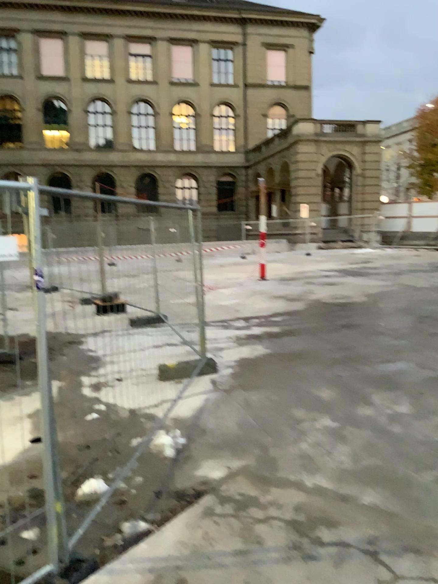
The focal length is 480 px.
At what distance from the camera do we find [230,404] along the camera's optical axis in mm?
4789

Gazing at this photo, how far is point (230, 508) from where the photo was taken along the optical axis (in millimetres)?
2982

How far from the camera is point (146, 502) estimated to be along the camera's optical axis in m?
3.13

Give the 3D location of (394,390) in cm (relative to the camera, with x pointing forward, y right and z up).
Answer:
(489, 178, -105)

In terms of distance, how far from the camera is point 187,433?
13.8 ft

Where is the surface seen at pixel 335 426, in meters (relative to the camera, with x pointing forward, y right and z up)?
(4.14, 1.00, -1.20)

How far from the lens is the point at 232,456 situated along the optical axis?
12.3ft

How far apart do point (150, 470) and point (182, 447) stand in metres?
0.42

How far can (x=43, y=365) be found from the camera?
221 centimetres

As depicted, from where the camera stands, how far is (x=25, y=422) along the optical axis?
4.72 m

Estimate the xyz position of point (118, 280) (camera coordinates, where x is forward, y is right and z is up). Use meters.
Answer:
(3.15, -0.65, 0.03)

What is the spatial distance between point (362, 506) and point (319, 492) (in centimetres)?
29

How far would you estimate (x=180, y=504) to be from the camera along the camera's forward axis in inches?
121

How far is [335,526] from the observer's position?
2.73m
